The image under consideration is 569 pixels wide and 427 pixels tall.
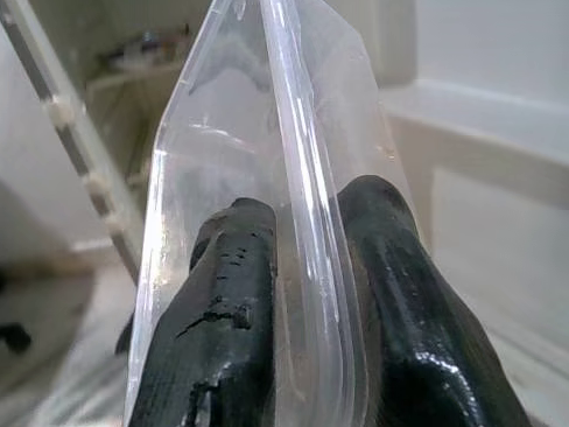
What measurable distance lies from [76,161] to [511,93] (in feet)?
1.894

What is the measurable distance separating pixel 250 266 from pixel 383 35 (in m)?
0.478

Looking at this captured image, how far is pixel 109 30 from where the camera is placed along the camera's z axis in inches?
32.02

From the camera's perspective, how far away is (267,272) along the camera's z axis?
0.069 m

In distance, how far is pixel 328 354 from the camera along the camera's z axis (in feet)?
0.231

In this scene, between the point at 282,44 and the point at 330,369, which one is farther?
the point at 282,44

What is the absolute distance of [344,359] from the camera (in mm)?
70

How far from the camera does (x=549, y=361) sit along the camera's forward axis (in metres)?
0.537

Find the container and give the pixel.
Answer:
(251,111)

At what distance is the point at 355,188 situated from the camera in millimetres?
86

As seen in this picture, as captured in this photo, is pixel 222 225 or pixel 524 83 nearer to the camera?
pixel 222 225

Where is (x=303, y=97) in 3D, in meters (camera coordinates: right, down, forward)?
(0.004, -0.024, 0.096)

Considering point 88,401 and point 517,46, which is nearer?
point 517,46

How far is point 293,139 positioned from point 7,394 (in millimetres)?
1190

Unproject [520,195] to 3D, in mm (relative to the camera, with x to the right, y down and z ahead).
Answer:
(223, -17, 444)

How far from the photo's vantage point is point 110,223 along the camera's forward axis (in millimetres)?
745

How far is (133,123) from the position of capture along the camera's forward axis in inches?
33.60

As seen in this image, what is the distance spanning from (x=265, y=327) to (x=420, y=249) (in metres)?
0.028
